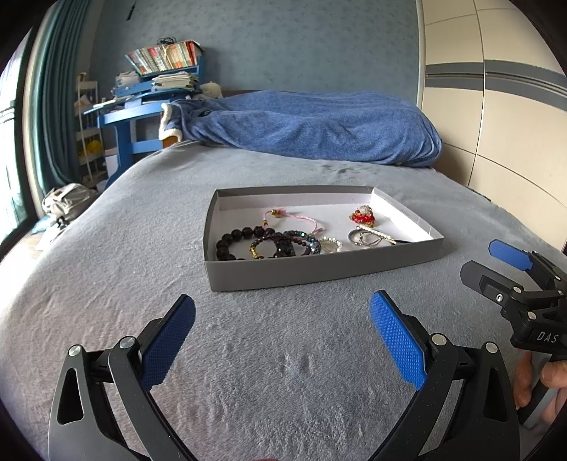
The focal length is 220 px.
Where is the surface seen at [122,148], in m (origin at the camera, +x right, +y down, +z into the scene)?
(-1.309, -0.698, 1.319)

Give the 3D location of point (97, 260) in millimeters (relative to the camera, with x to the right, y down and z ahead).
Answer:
(-232, 32, 196)

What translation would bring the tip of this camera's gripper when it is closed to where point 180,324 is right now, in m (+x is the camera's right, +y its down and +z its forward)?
(-0.049, 0.008, -0.041)

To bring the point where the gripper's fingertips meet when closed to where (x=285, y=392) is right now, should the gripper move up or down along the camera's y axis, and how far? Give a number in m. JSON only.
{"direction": "down", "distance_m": 0.069}

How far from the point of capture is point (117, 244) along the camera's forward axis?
229 millimetres

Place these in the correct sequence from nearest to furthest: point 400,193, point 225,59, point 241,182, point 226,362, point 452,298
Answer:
point 226,362 → point 452,298 → point 241,182 → point 400,193 → point 225,59

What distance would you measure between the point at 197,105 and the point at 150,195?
86.3 centimetres

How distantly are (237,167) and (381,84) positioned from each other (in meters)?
1.700

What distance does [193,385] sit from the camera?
0.111 m

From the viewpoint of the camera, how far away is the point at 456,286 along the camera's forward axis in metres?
0.203

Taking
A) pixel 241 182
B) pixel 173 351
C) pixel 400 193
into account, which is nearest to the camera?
pixel 173 351

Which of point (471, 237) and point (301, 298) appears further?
point (471, 237)

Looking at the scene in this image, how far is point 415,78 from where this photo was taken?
137.2 centimetres

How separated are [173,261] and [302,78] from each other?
68.45 inches

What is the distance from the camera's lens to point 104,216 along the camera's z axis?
280mm

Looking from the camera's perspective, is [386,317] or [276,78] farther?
[276,78]

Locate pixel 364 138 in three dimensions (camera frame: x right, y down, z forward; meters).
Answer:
(0.375, -0.439, 0.889)

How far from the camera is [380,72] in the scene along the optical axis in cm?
136.6

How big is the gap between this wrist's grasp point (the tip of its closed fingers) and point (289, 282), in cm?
7.1

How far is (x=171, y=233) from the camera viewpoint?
10.63 inches

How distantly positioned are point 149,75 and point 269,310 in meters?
1.821

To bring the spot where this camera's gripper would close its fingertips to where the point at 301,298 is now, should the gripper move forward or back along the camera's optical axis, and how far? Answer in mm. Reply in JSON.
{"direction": "forward", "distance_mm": 62}

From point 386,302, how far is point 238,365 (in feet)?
0.350

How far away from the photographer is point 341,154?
2.915 ft

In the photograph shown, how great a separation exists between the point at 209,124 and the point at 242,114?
0.536 ft

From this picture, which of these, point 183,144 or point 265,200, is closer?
point 265,200

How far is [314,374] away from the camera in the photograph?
0.419ft
